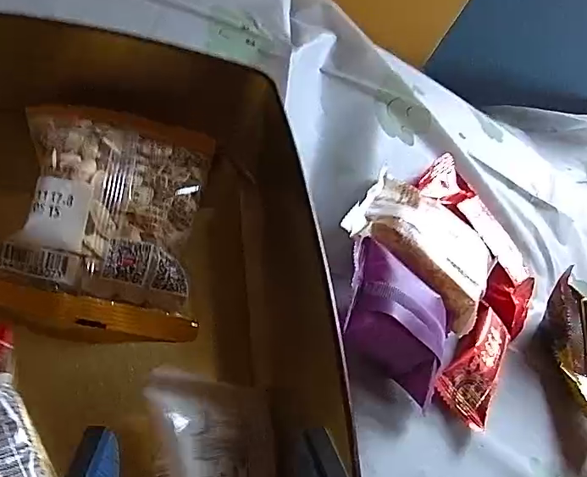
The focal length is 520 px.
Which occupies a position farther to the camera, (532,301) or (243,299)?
(532,301)

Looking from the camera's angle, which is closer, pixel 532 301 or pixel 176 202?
pixel 176 202

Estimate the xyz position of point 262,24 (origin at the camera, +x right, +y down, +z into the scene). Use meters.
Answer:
(-0.017, -0.150, 0.342)

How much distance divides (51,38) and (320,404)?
0.556 ft

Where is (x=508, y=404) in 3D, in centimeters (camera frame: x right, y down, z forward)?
(12.3, 8.7, 26.2)

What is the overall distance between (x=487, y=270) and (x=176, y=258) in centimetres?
18.0

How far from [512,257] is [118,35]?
26.1cm

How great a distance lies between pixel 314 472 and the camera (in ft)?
0.311

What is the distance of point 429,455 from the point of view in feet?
0.696

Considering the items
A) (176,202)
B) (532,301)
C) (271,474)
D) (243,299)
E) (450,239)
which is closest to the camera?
(271,474)

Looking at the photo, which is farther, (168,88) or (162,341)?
(168,88)

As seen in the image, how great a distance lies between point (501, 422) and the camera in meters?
0.251

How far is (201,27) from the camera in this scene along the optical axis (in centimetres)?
30.9

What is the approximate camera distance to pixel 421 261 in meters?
0.245

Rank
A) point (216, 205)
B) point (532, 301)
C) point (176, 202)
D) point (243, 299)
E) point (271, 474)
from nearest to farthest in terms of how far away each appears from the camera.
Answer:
point (271, 474) → point (176, 202) → point (243, 299) → point (216, 205) → point (532, 301)

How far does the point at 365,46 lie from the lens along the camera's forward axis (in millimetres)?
380

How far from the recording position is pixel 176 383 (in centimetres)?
14.9

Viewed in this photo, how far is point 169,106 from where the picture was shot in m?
0.217

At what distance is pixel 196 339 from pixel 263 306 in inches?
1.13

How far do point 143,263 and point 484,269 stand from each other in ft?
0.611

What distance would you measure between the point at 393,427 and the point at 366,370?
2.7 cm

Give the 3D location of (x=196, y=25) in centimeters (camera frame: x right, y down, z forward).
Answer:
(-5.6, -13.6, 30.8)

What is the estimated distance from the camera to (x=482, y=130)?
435mm
